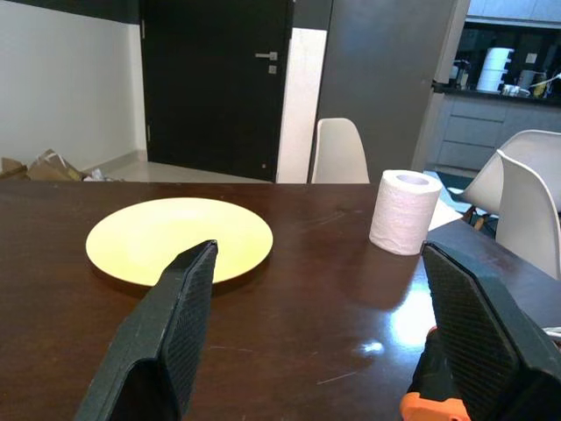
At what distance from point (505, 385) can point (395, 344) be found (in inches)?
10.66

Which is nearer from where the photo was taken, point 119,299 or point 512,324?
point 512,324

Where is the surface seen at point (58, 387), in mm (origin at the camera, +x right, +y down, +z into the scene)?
(-160, 128, 247)

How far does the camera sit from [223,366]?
0.276 metres

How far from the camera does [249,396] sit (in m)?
0.254

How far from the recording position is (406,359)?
299mm

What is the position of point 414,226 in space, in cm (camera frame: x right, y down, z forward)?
(16.7, 2.6, 45.2)

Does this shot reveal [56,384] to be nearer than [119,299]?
Yes

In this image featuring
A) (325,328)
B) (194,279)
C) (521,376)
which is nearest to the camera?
(521,376)

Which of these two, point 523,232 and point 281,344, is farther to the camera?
point 523,232

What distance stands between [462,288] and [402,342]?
0.263 meters

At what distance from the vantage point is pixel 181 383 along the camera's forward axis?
2.86 inches

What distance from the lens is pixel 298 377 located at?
0.273 meters

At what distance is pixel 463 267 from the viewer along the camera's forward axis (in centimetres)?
8.7

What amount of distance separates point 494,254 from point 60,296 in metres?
0.536

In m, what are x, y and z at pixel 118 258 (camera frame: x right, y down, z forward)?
(-0.182, 0.057, 0.385)

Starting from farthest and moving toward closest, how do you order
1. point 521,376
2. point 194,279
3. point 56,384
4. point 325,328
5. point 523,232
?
point 523,232 → point 325,328 → point 56,384 → point 194,279 → point 521,376

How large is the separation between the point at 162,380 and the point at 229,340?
250mm

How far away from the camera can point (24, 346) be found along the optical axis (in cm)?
27.5

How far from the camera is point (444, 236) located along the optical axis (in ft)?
1.749

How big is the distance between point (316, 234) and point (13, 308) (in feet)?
1.146

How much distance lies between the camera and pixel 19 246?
1.315 ft

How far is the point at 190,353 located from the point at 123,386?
22 mm
